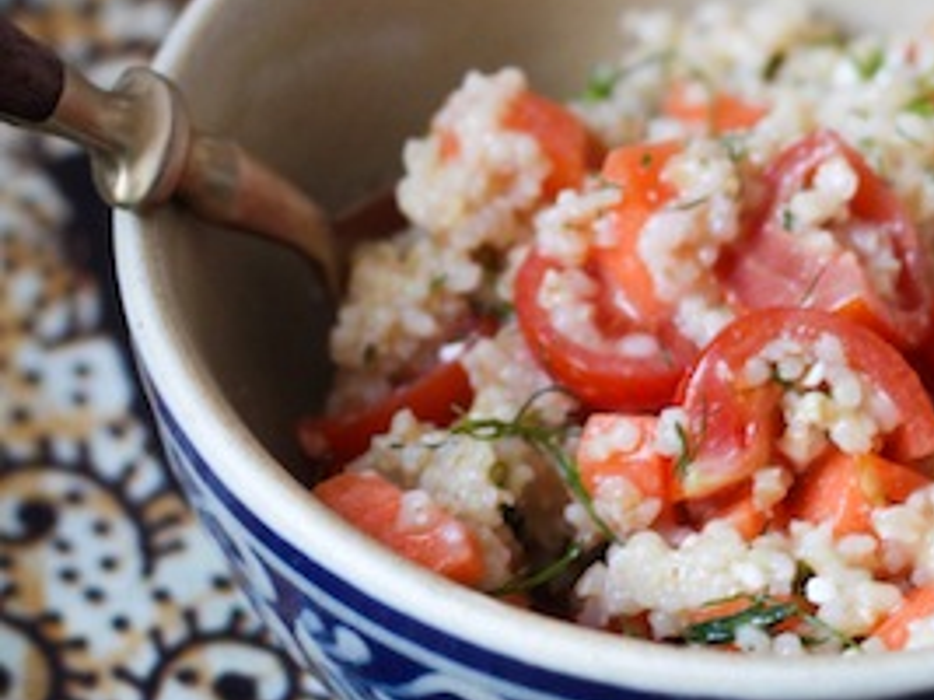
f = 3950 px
Depth estimate for the bulgur salad, please. Give it in mm.
400
the depth at the cherry tomato half seen at (757, 397) in mm?
398
If I'm looking through this camera, how far away is the dill sprig seen at (543, 442) in mm?
409
